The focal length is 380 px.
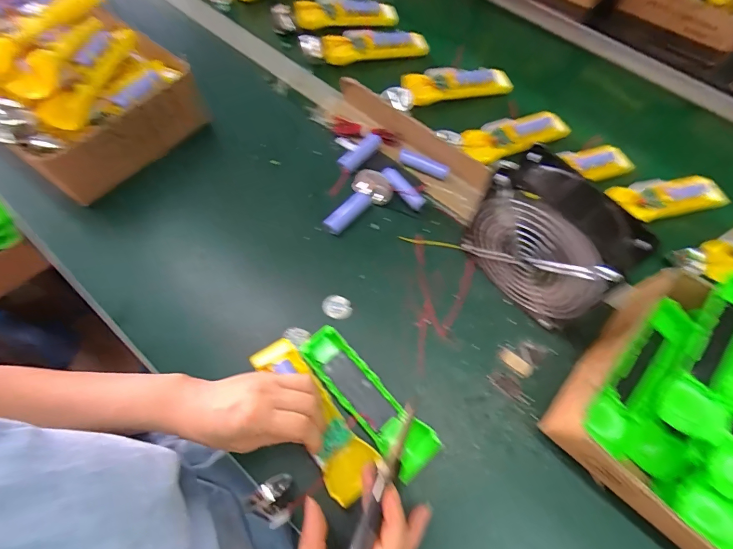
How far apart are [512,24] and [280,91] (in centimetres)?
57.5

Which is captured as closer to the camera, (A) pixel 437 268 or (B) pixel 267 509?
(B) pixel 267 509

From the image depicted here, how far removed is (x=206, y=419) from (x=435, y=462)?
212 millimetres

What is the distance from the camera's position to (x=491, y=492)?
0.351 metres

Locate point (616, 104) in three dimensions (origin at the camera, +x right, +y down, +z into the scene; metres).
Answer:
(0.565, -0.381, 0.840)

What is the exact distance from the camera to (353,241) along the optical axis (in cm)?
47.7

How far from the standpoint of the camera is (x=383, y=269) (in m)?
0.459

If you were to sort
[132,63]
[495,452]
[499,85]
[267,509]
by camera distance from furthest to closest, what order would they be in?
[499,85] → [132,63] → [495,452] → [267,509]

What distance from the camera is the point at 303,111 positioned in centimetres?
58.3

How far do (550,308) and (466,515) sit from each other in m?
0.217

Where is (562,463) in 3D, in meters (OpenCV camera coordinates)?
(0.195, 0.187, 0.362)

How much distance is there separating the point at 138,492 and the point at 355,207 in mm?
354

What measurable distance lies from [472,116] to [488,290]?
1.101ft

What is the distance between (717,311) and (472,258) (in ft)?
0.791

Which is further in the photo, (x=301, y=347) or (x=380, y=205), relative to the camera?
(x=380, y=205)

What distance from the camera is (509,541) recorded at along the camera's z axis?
0.334m

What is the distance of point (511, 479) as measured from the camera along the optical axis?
14.05 inches

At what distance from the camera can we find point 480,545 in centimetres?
33.2

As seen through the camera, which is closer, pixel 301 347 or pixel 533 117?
pixel 301 347

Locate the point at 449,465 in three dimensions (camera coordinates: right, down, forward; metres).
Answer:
(0.081, 0.185, 0.359)

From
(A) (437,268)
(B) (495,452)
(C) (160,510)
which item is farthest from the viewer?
(A) (437,268)

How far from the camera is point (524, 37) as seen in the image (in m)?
0.851

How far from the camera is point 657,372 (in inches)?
13.56
